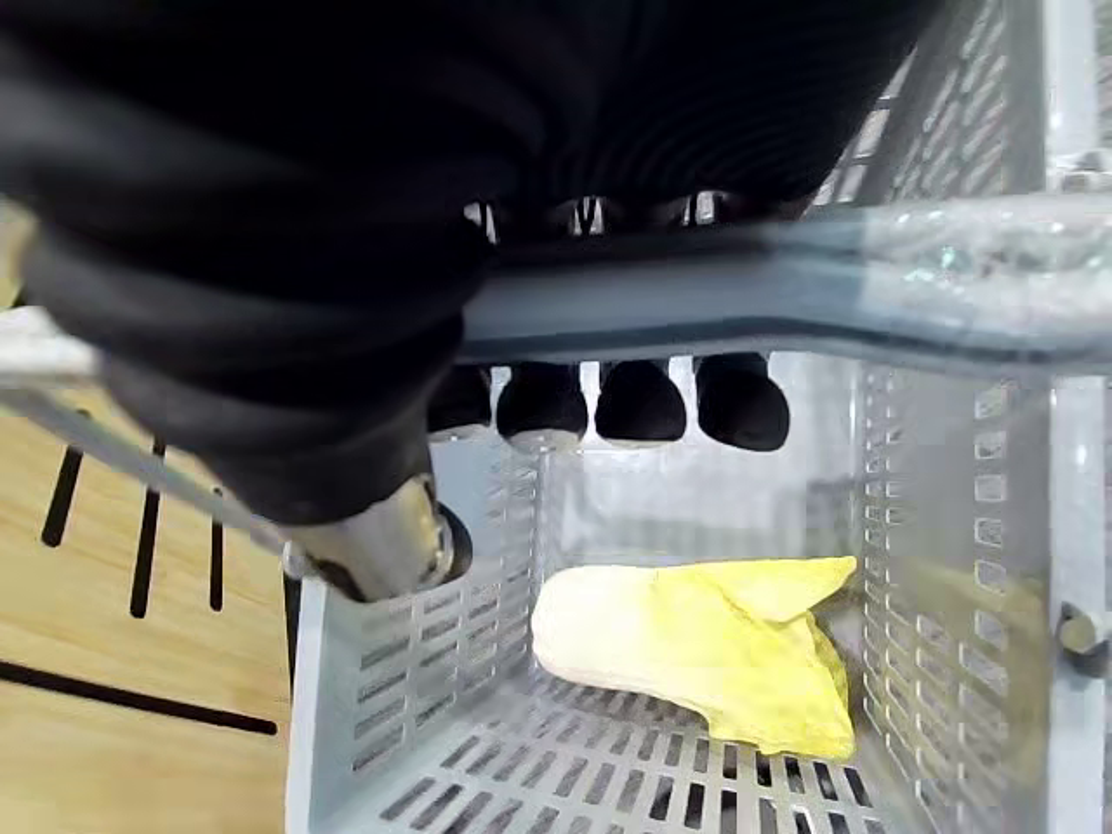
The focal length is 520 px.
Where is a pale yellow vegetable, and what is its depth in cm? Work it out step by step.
Position in the image: (669, 633)
Endpoints: (537, 655), (837, 658)
Span in pixels = √((837 − 537)² + (658 − 655)²) = 300 px
Physical span ≈ 17.0 cm
Depth = focal length × physical span ÷ span in pixels = 520 × 17.0 ÷ 300 = 29.5 cm
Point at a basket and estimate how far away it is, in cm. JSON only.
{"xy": [388, 694], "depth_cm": 24.2}
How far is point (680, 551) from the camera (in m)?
0.34
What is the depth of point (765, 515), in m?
0.33
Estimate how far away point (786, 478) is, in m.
0.32
